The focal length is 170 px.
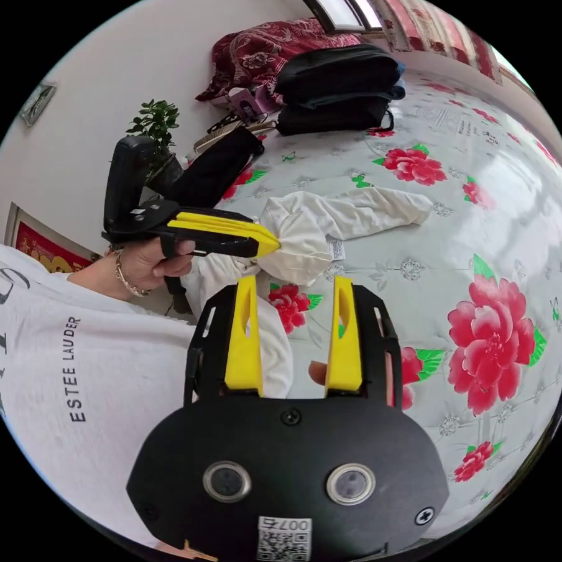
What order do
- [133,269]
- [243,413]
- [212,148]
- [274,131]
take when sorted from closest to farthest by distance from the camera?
[243,413]
[133,269]
[212,148]
[274,131]

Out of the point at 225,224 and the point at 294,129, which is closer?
the point at 225,224

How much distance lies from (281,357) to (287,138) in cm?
68.0

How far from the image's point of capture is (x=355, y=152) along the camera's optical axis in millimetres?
350

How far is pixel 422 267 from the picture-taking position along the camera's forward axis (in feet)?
0.69

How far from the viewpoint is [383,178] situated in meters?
0.29

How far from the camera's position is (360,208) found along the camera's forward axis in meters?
0.26

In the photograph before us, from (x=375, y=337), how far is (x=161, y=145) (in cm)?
103.3

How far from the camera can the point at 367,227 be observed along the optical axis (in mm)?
263

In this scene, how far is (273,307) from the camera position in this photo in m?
0.28

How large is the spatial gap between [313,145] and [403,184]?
1.014 ft

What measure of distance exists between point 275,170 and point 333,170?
0.589 ft

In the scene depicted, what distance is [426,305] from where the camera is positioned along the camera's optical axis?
7.57 inches

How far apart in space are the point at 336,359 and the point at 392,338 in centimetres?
3.1

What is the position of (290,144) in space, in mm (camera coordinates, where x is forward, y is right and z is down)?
(480, 29, -457)

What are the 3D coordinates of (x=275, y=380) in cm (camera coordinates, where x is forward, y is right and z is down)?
(24.2, -0.8, 15.3)

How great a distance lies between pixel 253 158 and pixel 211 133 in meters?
0.55

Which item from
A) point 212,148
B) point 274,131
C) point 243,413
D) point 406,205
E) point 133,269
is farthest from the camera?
point 274,131

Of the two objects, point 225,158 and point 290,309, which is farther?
point 225,158

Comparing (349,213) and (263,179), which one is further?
(263,179)

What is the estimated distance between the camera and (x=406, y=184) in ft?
0.86

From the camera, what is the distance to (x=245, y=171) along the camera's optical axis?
51.5 centimetres

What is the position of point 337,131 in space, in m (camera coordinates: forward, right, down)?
(0.414, 0.178, -0.473)
